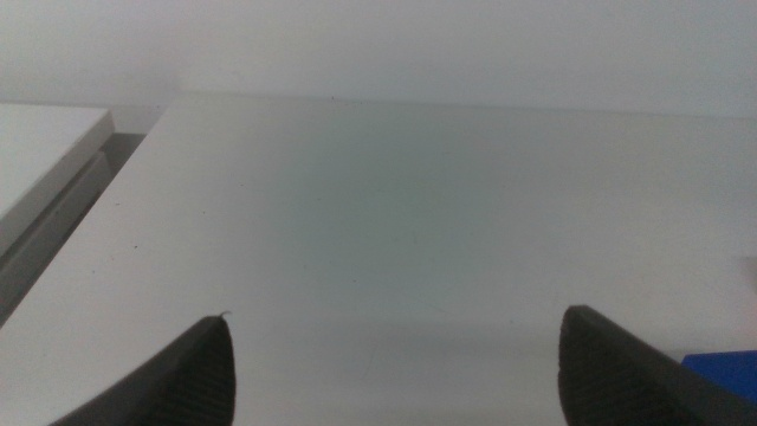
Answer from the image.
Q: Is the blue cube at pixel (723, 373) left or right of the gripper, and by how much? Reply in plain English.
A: It comes to 16.2 cm to the right.
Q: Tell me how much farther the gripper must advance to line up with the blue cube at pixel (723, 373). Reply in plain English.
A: 11.0 cm ahead.
